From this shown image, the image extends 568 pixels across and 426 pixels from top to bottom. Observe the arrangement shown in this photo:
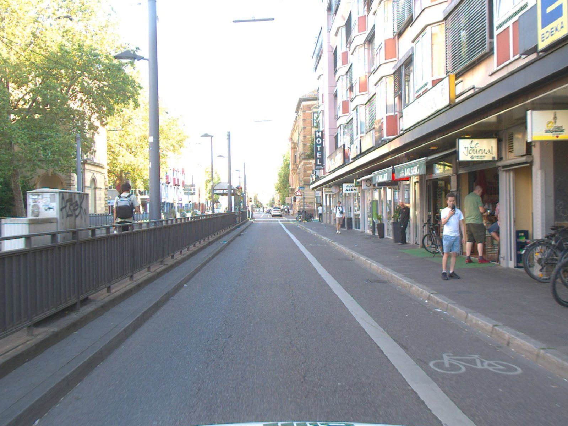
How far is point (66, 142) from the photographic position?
133 ft

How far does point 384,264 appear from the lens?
14477 millimetres

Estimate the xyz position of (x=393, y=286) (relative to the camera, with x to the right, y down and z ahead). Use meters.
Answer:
(2.18, 1.39, 11.44)

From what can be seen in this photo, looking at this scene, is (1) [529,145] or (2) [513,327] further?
(1) [529,145]

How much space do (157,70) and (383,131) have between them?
13.0 metres

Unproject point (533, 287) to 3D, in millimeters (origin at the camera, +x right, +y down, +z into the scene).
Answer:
(4156, 1184, 9595)

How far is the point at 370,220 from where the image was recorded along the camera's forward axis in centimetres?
3016

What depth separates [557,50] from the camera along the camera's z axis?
27.3 ft

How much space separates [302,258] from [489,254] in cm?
535

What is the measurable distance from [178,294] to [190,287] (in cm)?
97

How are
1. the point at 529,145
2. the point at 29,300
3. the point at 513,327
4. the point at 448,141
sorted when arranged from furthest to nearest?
1. the point at 448,141
2. the point at 529,145
3. the point at 513,327
4. the point at 29,300

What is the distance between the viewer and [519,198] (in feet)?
42.7

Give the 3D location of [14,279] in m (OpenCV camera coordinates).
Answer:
(-2.49, 0.59, 5.26)

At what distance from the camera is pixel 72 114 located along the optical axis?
156 ft

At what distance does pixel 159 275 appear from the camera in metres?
11.4

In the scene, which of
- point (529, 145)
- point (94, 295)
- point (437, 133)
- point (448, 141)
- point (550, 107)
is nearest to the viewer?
point (94, 295)

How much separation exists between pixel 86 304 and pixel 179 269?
219 inches

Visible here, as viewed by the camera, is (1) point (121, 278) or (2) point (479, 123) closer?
(1) point (121, 278)

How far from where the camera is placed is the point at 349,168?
3079 cm

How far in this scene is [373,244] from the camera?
69.0 feet

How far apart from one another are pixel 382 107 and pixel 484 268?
524 inches

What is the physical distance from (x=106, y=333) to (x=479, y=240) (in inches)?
405

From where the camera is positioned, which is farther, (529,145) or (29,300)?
(529,145)
